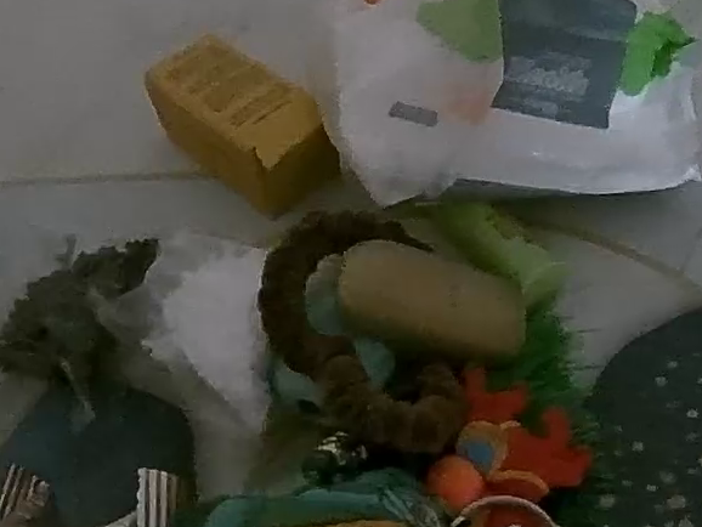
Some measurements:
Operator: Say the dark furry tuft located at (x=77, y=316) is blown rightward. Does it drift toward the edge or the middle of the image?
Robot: The middle
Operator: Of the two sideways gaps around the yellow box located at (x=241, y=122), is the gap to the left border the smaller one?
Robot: Yes
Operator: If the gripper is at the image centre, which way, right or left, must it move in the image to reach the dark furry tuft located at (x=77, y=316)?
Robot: Left
